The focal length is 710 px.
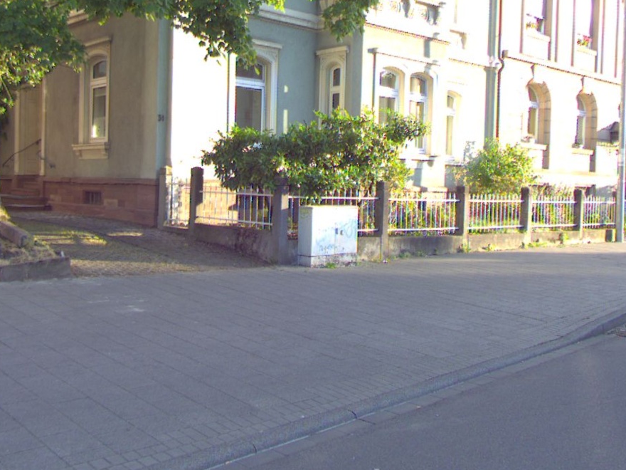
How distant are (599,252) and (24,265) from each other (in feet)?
40.5

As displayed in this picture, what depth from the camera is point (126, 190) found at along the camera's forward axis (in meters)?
14.9

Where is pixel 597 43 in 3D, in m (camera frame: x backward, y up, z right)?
(-27.92, 6.90, 10.46)

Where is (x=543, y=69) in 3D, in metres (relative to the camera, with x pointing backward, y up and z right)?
(-24.54, 5.29, 7.53)

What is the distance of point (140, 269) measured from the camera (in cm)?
994

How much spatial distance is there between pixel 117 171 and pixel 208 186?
83.1 inches

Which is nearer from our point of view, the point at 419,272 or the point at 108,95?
the point at 419,272

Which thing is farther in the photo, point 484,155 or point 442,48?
point 484,155

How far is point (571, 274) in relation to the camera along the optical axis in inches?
487

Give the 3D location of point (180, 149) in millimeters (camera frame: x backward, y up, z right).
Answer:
(-14314, 1704, -2752)

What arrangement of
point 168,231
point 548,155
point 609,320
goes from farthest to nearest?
point 548,155 > point 168,231 > point 609,320

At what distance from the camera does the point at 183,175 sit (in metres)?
14.3

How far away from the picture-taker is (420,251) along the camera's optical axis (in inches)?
555

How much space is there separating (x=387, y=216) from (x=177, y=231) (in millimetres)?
4461

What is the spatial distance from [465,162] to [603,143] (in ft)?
30.1

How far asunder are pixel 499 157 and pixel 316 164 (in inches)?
419

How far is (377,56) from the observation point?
1665 cm

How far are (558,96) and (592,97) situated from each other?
3134 millimetres

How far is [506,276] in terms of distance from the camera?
11.7 metres

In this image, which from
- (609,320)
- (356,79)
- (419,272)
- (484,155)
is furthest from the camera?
(484,155)

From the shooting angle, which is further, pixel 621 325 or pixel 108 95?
pixel 108 95

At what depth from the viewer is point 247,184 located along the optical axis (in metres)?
12.8

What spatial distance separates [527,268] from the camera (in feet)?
42.1
